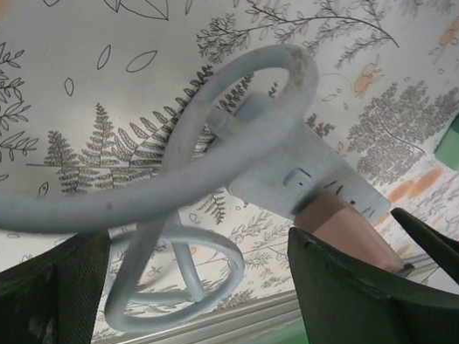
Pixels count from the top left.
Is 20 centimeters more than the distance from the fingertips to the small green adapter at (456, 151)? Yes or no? No.
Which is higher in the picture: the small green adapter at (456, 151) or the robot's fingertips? The small green adapter at (456, 151).
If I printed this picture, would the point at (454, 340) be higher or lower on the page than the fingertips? Lower.
